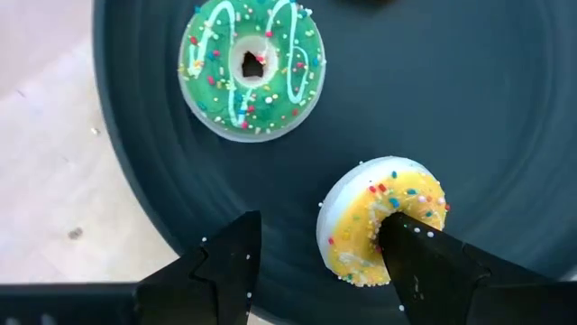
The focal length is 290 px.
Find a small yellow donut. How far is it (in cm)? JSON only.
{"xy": [365, 226], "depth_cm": 9.4}
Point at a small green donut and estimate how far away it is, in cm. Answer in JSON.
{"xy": [251, 68], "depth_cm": 9.6}
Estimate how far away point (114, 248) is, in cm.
11.3
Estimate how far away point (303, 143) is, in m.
0.11
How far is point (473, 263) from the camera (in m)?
0.06
